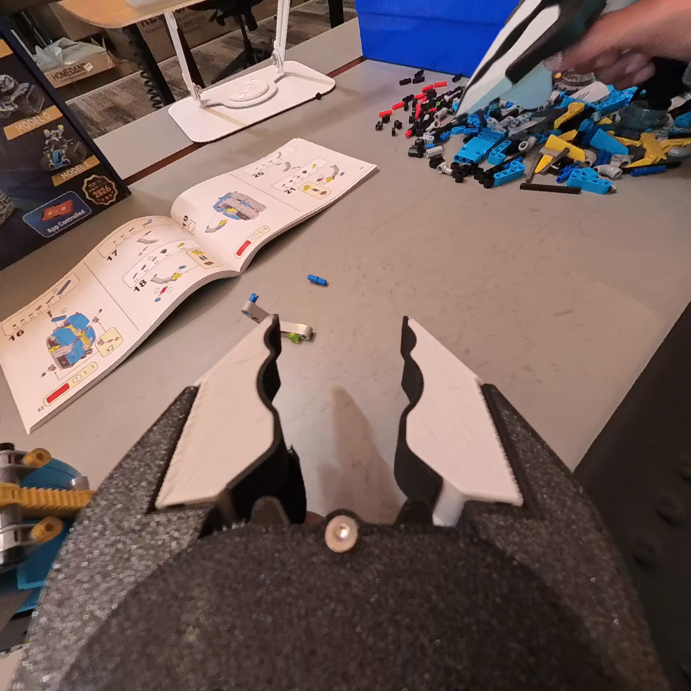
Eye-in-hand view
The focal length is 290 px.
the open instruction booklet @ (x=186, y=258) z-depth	243mm
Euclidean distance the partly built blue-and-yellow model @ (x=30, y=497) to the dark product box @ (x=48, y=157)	325mm
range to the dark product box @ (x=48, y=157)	273mm
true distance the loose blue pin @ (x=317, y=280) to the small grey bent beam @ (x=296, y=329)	50mm
